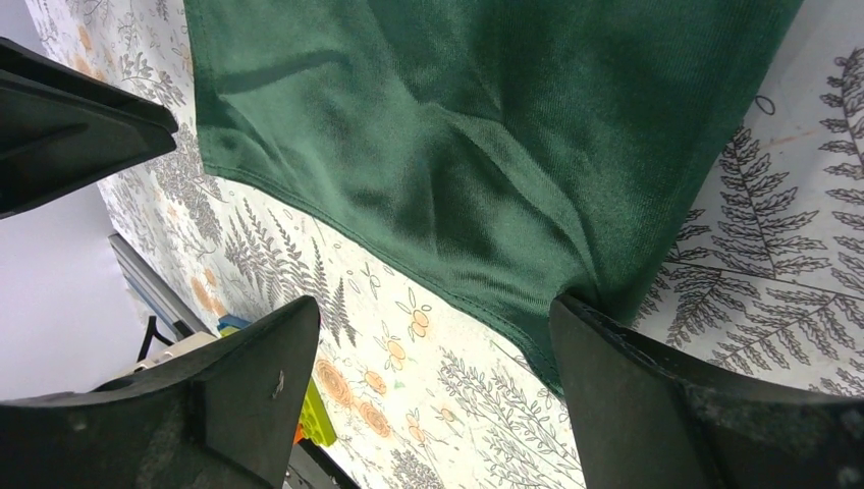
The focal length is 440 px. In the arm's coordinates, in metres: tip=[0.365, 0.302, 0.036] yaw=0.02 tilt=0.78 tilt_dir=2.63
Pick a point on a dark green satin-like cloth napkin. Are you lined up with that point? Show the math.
Dark green satin-like cloth napkin: at (493, 132)
Where the gripper would land if lowered straight down: (475, 274)
Gap right in the picture ≈ 0.004 m
Gap up in the picture ≈ 0.053 m
Picture right, in the arm's axes = (cos(yaw), sin(yaw)) = (cos(0.02), sin(0.02)) = (1.000, 0.020)
Picture up, in the arm's axes = (-sin(yaw), cos(yaw)) = (-0.020, 1.000)
Move = gap right × picture right + gap up × picture up = 0.004 × (1.000, 0.020) + 0.053 × (-0.020, 1.000) = (0.003, 0.053) m
Target = tip + move = (0.365, 0.302) + (0.003, 0.053) = (0.368, 0.355) m
Length of the move = √(0.003² + 0.053²) = 0.053 m
Lined up (within 0.02 m)? 0.053 ≥ 0.02, so no
